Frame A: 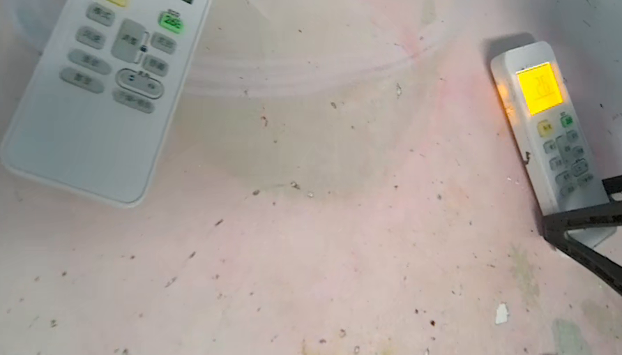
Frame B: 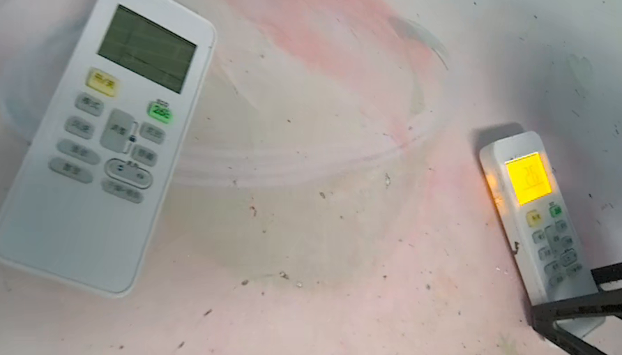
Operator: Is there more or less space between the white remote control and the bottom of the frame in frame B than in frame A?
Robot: less
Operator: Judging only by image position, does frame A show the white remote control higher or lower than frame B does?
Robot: higher
